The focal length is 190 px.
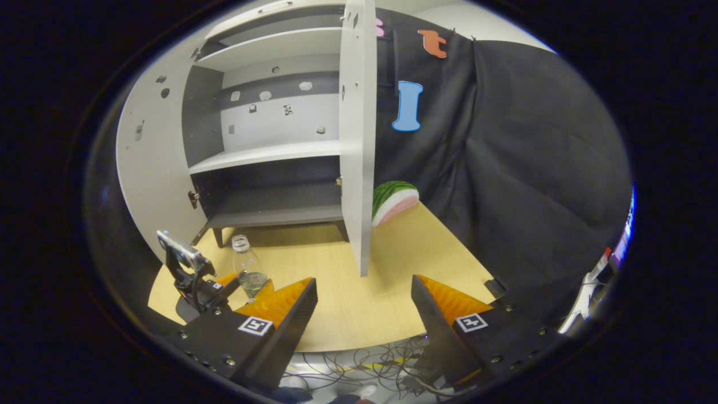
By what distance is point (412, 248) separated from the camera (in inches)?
21.95

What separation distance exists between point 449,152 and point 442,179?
0.184 m

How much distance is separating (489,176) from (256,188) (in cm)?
113.8

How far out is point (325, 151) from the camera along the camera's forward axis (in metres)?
0.439

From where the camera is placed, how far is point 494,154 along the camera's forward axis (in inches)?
27.76

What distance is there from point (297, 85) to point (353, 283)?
0.781 meters

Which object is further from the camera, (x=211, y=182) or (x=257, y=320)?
(x=211, y=182)

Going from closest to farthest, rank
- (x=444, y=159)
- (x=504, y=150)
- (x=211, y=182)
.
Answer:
(x=211, y=182)
(x=504, y=150)
(x=444, y=159)

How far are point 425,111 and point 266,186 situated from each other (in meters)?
0.825

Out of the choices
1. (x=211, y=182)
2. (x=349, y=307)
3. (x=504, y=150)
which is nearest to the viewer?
(x=349, y=307)

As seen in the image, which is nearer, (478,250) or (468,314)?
(468,314)

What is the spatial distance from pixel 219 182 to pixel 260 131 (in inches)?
11.21

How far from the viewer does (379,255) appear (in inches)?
20.83

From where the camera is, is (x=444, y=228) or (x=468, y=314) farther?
(x=444, y=228)

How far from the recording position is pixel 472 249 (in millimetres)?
953

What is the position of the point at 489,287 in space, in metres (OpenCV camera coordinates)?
(0.377, 0.278, 0.362)

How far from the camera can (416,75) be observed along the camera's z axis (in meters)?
0.607

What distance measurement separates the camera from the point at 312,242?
579 mm

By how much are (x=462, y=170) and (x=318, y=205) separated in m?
0.831

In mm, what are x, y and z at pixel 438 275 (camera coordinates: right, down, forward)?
(227, 240, 444)

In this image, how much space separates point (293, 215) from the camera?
21.64 inches

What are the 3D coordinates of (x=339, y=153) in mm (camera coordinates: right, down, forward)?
(-50, -141, 449)

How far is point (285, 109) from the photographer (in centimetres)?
56.2
